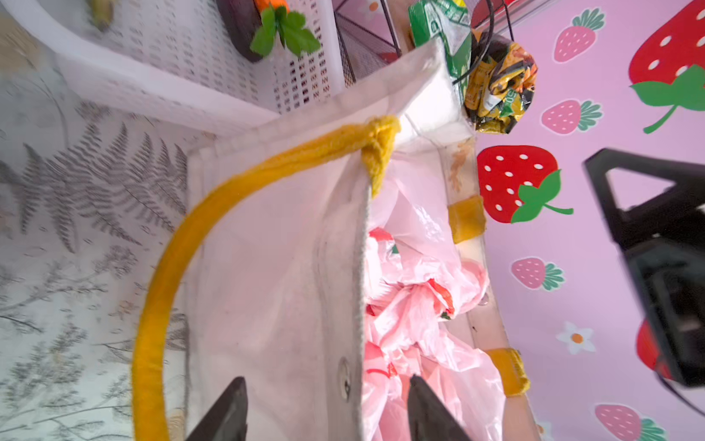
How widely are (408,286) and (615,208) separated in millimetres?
157

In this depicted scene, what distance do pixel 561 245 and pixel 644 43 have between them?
1.211 feet

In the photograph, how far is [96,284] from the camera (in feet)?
0.656

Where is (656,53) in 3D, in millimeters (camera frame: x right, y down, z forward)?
(541, -280, 573)

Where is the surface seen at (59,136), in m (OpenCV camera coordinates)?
(-0.225, -0.061, 0.202)

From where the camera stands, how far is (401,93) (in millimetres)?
150

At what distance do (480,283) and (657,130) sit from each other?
0.566 metres

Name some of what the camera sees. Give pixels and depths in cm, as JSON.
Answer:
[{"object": "pink bag", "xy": [415, 296], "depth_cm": 21.4}]

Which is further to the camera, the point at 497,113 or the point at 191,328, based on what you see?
the point at 497,113

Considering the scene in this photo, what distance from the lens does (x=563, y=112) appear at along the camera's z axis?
0.651 meters

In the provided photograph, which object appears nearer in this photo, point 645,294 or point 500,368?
point 645,294

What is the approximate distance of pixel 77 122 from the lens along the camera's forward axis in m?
0.213

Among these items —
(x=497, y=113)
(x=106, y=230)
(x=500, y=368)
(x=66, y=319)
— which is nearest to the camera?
(x=66, y=319)

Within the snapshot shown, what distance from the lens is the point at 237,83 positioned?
1.106 ft

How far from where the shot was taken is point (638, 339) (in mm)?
577

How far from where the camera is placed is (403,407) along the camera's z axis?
0.188 metres

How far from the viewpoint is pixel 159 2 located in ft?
0.924

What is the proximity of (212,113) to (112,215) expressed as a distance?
117 mm
